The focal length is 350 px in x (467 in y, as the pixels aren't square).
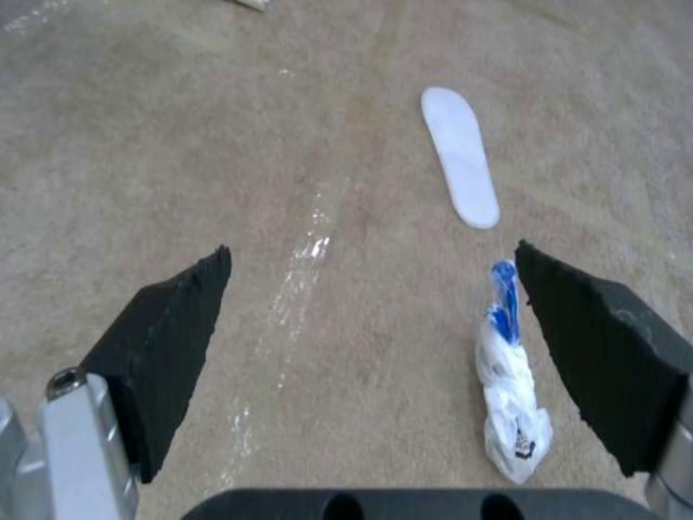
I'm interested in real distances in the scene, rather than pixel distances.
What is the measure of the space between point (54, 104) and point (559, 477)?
78.5 centimetres

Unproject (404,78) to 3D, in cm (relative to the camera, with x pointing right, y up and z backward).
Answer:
(11.7, 28.1, -72.6)

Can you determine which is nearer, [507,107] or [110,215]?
[110,215]

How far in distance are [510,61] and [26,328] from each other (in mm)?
970

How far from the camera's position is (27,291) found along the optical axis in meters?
0.40

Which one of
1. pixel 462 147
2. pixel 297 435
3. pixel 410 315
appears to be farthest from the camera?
pixel 462 147

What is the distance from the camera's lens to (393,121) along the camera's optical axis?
2.154 feet

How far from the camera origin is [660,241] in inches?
25.45

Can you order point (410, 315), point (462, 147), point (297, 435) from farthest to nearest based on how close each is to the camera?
1. point (462, 147)
2. point (410, 315)
3. point (297, 435)

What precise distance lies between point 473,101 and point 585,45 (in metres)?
0.50

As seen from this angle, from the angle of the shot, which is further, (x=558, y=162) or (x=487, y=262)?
(x=558, y=162)

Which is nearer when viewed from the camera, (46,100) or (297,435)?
(297,435)

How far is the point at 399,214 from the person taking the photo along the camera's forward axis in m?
0.56

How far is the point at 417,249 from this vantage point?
530 millimetres

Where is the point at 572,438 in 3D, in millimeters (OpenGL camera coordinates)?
(280, -168, -434)

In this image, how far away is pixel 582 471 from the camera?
1.370 feet

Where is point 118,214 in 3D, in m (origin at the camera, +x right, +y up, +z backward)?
(-0.304, 0.045, -0.462)

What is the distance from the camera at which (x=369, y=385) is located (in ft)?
1.38

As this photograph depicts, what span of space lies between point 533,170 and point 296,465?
0.59m

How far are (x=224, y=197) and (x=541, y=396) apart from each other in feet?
1.56

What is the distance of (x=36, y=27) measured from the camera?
0.59 meters

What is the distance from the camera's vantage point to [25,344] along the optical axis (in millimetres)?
372

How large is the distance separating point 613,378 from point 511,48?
957mm
